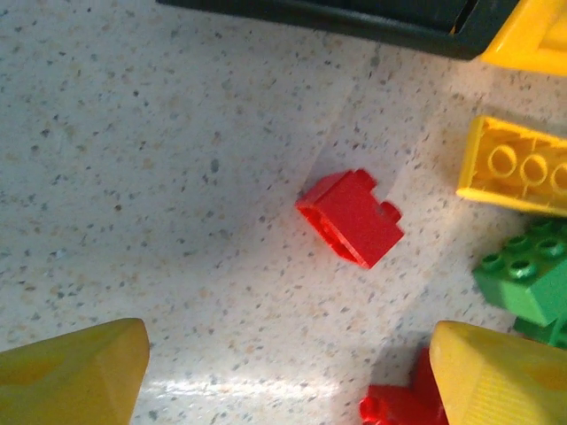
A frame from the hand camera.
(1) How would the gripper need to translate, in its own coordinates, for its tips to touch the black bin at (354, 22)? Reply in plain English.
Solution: The fingertips will meet the black bin after a gripper-frame move of 2.2 centimeters to the right, 7.7 centimeters up and 7.0 centimeters forward.
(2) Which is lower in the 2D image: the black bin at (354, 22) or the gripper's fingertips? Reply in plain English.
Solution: In the 2D image, the gripper's fingertips appear lower than the black bin at (354, 22).
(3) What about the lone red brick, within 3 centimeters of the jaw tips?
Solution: no
